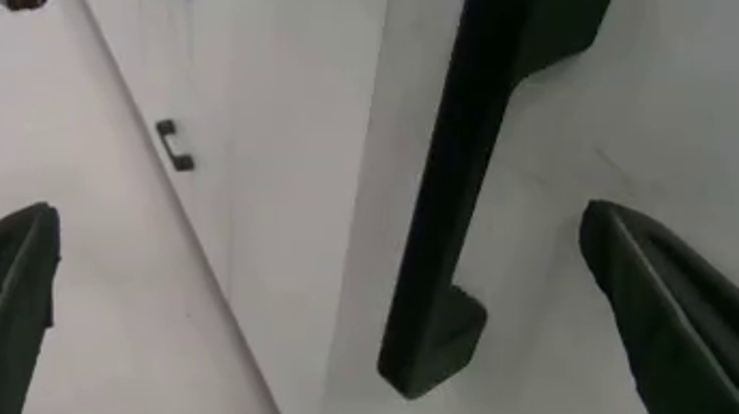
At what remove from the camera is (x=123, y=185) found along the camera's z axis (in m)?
1.121

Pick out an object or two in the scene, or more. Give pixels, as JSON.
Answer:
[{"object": "black handle", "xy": [488, 142]}]

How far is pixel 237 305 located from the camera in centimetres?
77.4

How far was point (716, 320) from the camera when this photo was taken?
0.099 metres

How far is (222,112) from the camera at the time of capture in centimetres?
68.7

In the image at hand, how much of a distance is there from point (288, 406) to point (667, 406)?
0.605 metres

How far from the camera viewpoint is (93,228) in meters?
1.036

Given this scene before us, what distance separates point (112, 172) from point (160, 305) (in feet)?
1.048

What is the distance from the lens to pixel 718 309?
101mm

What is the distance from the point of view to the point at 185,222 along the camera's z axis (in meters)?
1.073

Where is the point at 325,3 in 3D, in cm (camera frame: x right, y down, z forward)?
(-2.9, -12.7, 44.2)

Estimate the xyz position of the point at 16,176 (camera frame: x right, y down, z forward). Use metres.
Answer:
(-0.593, -0.053, 1.108)

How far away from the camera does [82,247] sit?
1.000m

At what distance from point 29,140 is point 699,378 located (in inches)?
50.45
